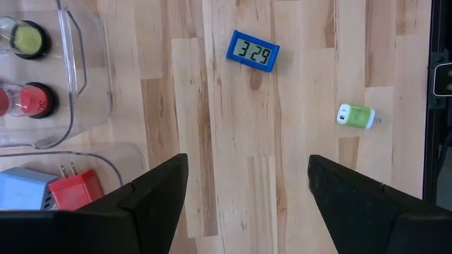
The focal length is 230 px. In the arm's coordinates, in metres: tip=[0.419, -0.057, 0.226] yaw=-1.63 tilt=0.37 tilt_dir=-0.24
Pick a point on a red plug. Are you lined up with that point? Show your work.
Red plug: pixel (74, 192)
Spot straight below the gripper: (225, 145)
Error right in the image ~ -0.189 m
Error up in the image ~ -0.055 m
Image right, in the arm's axes = (cos(yaw), sin(yaw)) = (cos(-1.63), sin(-1.63)) = (-0.059, -0.998)
Image up, in the arm's axes = (-sin(yaw), cos(yaw)) = (0.998, -0.059)
Move = error right * image right + error up * image up = -0.189 * (-0.059, -0.998) + (-0.055) * (0.998, -0.059) = (-0.044, 0.192) m
Goal = tip + move = (0.419, -0.057) + (-0.044, 0.192) = (0.375, 0.135) m
Distance to move = sqrt((-0.044)**2 + 0.192**2) = 0.197 m
Lined up (within 0.02 m)? 0.197 >= 0.02, so no
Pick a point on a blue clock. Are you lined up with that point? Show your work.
Blue clock: pixel (252, 51)
Spot straight below the gripper: (225, 145)
Error right in the image ~ 0.034 m
Error up in the image ~ 0.121 m
Image right, in the arm's axes = (cos(yaw), sin(yaw)) = (cos(-1.63), sin(-1.63)) = (-0.059, -0.998)
Image up, in the arm's axes = (-sin(yaw), cos(yaw)) = (0.998, -0.059)
Move = error right * image right + error up * image up = 0.034 * (-0.059, -0.998) + 0.121 * (0.998, -0.059) = (0.119, -0.041) m
Goal = tip + move = (0.419, -0.057) + (0.119, -0.041) = (0.538, -0.098) m
Distance to move = sqrt(0.119**2 + (-0.041)**2) = 0.126 m
Lined up (within 0.02 m)? 0.126 >= 0.02, so no
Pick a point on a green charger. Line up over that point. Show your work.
Green charger: pixel (356, 116)
Spot straight below the gripper: (225, 145)
Error right in the image ~ 0.169 m
Error up in the image ~ 0.038 m
Image right, in the arm's axes = (cos(yaw), sin(yaw)) = (cos(-1.63), sin(-1.63)) = (-0.059, -0.998)
Image up, in the arm's axes = (-sin(yaw), cos(yaw)) = (0.998, -0.059)
Move = error right * image right + error up * image up = 0.169 * (-0.059, -0.998) + 0.038 * (0.998, -0.059) = (0.028, -0.171) m
Goal = tip + move = (0.419, -0.057) + (0.028, -0.171) = (0.447, -0.228) m
Distance to move = sqrt(0.028**2 + (-0.171)**2) = 0.173 m
Lined up before moving (within 0.02 m)? 0.173 >= 0.02, so no
